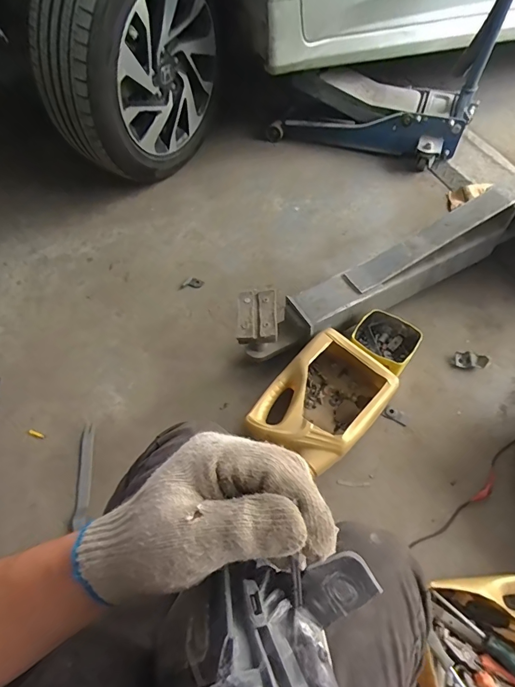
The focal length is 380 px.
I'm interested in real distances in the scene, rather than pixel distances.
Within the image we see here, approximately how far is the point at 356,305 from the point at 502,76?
1518mm

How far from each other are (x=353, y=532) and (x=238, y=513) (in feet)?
0.90

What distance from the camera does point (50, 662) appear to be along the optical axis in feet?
1.03

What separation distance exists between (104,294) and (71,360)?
21.2cm

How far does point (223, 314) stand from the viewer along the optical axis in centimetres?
101.0

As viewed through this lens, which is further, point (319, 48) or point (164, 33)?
point (319, 48)

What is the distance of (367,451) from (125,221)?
96.5 centimetres

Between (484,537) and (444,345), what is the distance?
1.393 feet

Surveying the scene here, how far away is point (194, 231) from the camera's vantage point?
1193mm

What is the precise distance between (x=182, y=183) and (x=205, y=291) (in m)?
0.51

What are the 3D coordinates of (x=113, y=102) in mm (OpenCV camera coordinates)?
(-376, -629, 1004)

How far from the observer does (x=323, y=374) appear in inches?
35.78

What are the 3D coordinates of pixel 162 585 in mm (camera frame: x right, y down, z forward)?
(-46, 118, 188)

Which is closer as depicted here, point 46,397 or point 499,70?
point 46,397

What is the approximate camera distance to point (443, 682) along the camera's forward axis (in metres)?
0.60

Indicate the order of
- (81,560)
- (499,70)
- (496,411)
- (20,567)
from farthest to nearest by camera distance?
(499,70), (496,411), (20,567), (81,560)

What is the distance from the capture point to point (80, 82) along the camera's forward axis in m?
0.98

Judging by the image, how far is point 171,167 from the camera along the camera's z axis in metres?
1.30

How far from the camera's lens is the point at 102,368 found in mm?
924

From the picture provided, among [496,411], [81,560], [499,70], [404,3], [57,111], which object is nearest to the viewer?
[81,560]

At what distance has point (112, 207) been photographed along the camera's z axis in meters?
1.22

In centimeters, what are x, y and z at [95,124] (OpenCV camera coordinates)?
(-40.9, -55.4, 97.2)

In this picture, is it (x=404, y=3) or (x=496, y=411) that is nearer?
(x=496, y=411)
